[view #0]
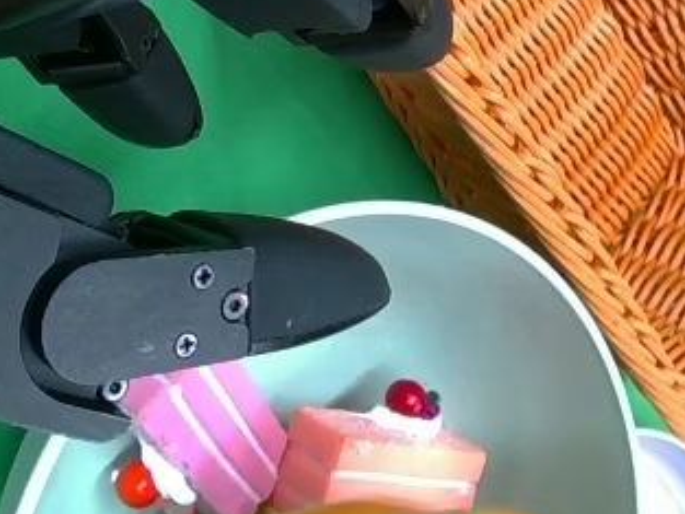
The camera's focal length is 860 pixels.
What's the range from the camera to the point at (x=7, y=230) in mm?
107mm.
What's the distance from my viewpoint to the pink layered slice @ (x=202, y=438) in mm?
255mm.
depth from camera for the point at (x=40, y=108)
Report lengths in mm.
264mm.
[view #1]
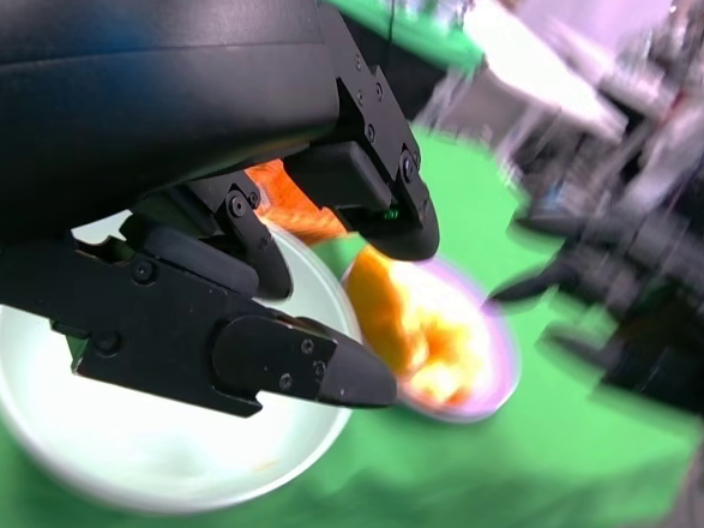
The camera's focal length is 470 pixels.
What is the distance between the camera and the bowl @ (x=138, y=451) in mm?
287mm.
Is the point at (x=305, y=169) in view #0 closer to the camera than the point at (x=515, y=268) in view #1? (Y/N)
Y.
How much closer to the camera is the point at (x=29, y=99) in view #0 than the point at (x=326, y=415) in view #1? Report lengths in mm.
50mm.
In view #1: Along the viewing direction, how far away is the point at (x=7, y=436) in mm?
270mm.
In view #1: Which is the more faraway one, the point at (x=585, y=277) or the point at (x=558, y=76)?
The point at (x=558, y=76).
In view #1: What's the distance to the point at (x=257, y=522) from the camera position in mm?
299mm.
